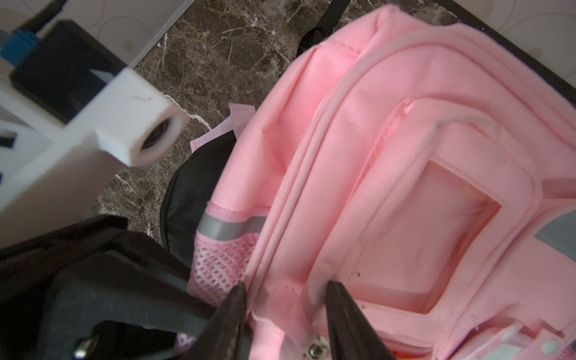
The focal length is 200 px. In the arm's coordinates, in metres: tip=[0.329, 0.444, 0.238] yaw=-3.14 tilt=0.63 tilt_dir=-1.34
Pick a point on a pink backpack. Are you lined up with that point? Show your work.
Pink backpack: at (397, 184)
Spot straight below the gripper: (287, 294)
Error right in the picture: about 0.047 m
Error up in the picture: about 0.047 m
Picture right, in the arm's axes = (cos(yaw), sin(yaw)) = (cos(-3.14), sin(-3.14)) = (-1.000, -0.002)
Picture up, in the arm's axes = (-sin(yaw), cos(yaw)) = (0.002, -1.000)
Move = error right * picture right + error up * picture up = 0.047 * (-1.000, -0.002) + 0.047 * (0.002, -1.000) = (-0.047, -0.047) m
Goal = tip + move = (0.329, 0.444) + (-0.047, -0.047) = (0.282, 0.397) m
Distance to move = sqrt((-0.047)^2 + (-0.047)^2) = 0.066 m
Lined up (within 0.02 m)? 0.066 >= 0.02, so no
